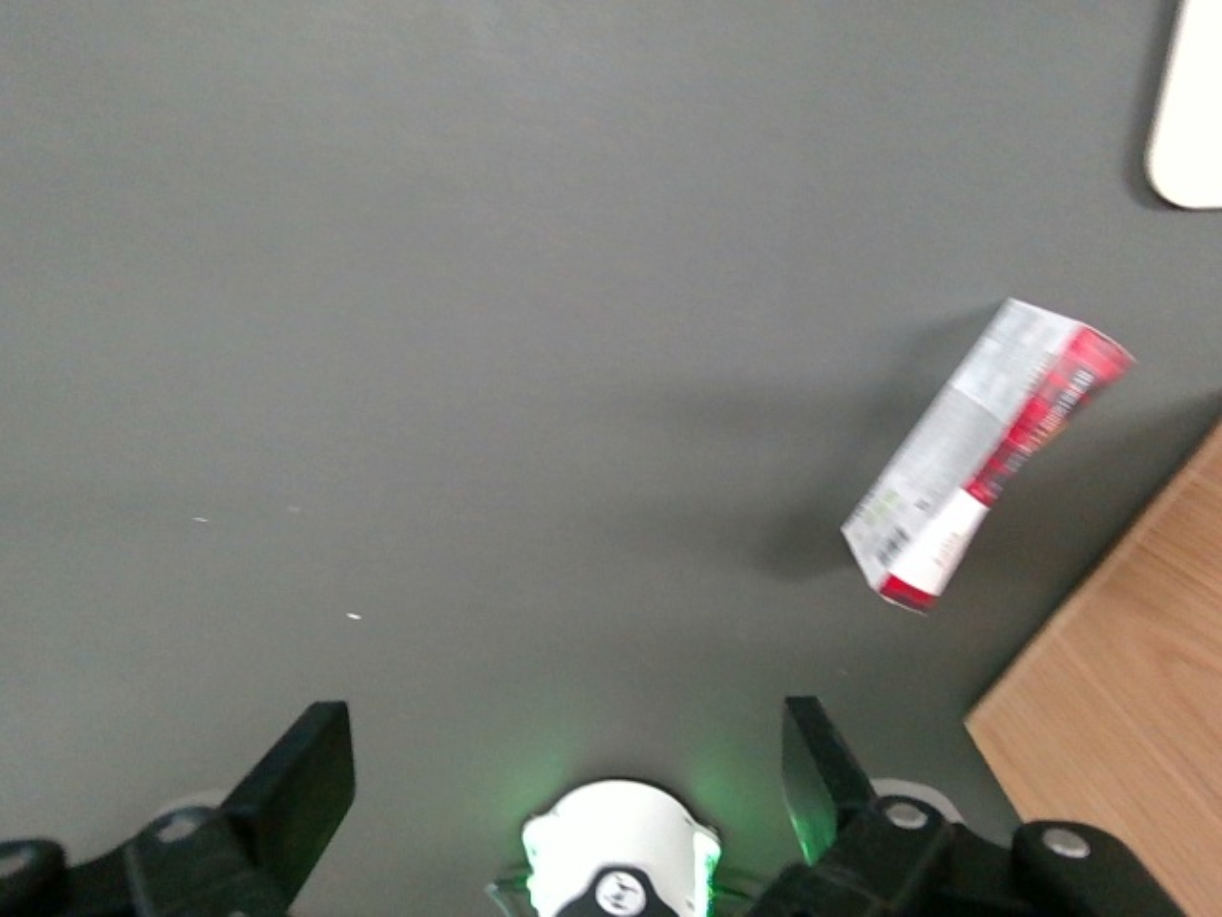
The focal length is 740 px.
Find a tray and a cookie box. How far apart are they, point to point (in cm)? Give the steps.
Tray: pixel (1186, 117), depth ≈ 47.6 cm
Cookie box: pixel (982, 447), depth ≈ 47.5 cm
Offset in the image plane ≈ 25.0 cm
Depth offset = 47.6 − 47.5 = 0.1 cm
Straight-line distance = √(offset in the image plane² + depth offset²) = √(25.0² + 0.1²) = 25.0 cm
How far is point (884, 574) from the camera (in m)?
0.506
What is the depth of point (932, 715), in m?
0.661
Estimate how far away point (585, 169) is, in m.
0.508
